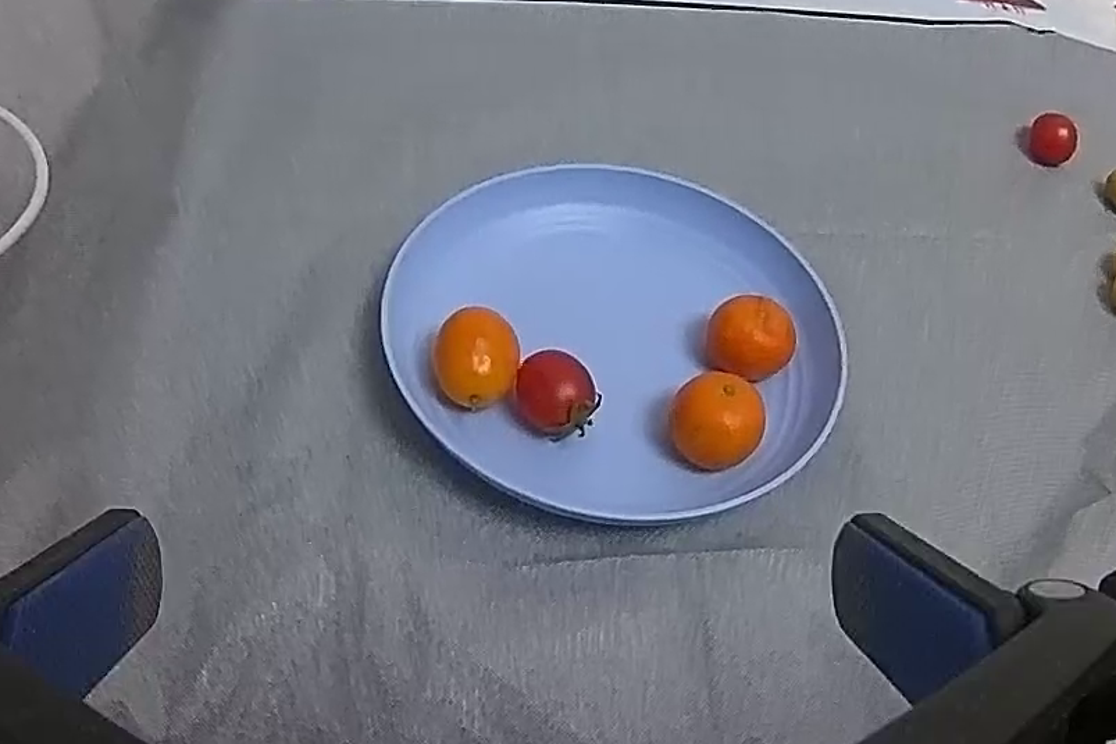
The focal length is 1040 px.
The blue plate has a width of 19 centimeters.
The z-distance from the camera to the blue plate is 47 centimeters.
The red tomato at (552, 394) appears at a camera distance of 39 centimeters.
